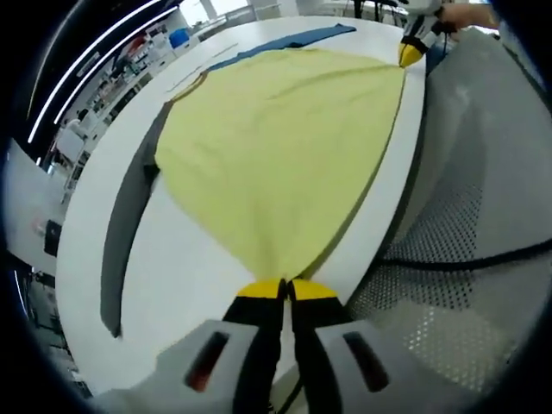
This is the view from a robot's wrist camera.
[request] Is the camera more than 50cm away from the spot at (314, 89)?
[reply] No
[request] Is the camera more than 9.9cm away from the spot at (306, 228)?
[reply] Yes
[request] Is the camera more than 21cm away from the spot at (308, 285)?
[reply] No
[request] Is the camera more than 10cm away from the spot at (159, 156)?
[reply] Yes
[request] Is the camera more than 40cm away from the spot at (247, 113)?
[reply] No
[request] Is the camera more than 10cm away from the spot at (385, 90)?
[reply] Yes
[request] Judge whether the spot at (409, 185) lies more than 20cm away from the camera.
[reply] No
